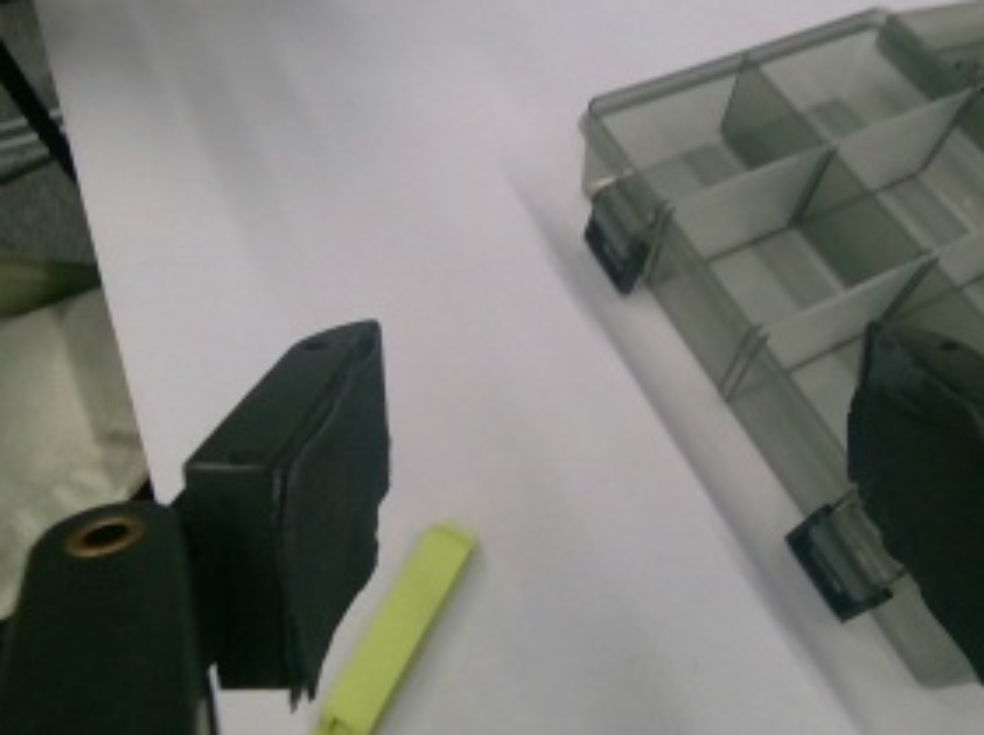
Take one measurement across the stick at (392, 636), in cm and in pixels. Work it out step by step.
Physical size: about 1.4 cm
Endpoints: (370, 624), (419, 652)
Size in the image = sqrt((419 - 370)^2 + (652 - 624)^2) = 56 px
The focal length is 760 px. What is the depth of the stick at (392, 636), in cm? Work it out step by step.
Depth = focal length * physical size / size in the image = 760 * 1.4 / 56 = 19.0 cm
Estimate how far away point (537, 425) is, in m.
0.23
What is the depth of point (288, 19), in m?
0.33
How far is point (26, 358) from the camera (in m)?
0.32
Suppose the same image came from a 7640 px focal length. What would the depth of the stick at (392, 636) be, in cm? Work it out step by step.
Depth = focal length * physical size / size in the image = 7640 * 1.4 / 56 = 191.0 cm
